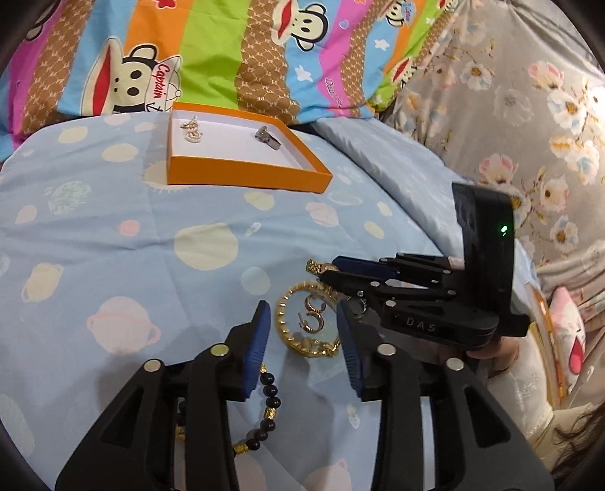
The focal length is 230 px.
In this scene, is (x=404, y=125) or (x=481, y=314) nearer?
(x=481, y=314)

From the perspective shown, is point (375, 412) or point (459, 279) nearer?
point (375, 412)

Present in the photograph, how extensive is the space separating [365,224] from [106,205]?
0.310 metres

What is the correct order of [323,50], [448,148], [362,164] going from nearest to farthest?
1. [362,164]
2. [323,50]
3. [448,148]

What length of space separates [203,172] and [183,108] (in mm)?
201

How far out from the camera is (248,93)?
433mm

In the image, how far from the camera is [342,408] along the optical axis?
5.18 inches

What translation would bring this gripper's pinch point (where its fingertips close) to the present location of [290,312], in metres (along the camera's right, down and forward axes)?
(-0.009, 0.016, 0.040)

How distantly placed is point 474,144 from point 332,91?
771mm

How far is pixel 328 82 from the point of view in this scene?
0.605m

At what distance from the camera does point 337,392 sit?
0.457ft

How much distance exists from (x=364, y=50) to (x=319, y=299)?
934mm

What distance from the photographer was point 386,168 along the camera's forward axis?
0.461 meters

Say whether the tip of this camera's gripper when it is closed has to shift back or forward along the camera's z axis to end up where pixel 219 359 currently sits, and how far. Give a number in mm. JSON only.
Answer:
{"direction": "back", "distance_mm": 60}

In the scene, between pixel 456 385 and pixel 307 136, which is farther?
pixel 307 136

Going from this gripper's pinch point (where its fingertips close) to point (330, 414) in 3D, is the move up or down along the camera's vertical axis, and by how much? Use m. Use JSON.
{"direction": "down", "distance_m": 0.080}

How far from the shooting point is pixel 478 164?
33.17 inches

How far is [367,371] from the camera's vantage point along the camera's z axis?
2.69 inches

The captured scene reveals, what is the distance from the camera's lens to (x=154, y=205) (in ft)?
0.584

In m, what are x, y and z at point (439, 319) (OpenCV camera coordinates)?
(0.086, 0.047, 0.122)

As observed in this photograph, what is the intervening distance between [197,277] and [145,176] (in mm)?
133

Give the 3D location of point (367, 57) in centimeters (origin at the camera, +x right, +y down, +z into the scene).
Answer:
(25.1, -72.5, 65.1)

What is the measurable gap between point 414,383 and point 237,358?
61 mm

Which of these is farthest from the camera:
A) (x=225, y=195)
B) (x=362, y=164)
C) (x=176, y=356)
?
(x=362, y=164)

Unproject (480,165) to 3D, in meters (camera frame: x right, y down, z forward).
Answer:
(0.869, -0.389, 0.840)

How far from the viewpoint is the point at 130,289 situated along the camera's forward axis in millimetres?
123

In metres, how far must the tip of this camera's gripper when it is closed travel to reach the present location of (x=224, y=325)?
0.056
